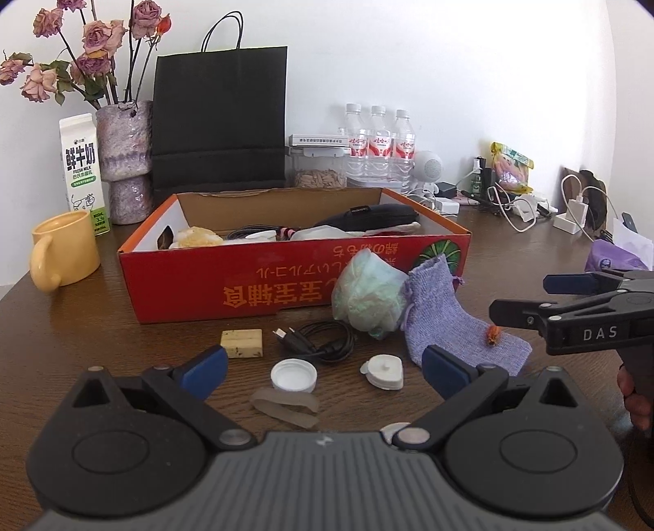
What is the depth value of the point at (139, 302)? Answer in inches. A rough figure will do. Approx. 9 inches
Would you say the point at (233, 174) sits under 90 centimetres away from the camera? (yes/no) Yes
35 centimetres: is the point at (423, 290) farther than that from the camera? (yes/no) No
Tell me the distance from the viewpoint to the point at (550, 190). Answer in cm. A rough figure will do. Approx. 90 centimetres
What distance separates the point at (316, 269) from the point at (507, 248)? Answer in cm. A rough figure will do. Approx. 39 centimetres
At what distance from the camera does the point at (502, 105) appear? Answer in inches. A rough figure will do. Approx. 28 inches
